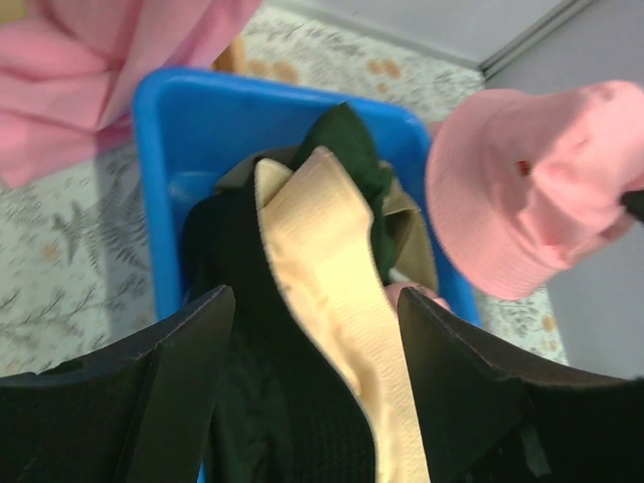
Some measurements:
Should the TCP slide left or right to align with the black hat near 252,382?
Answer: left
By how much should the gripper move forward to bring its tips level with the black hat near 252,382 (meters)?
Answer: approximately 0.007 m
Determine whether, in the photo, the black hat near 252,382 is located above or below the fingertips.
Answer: below
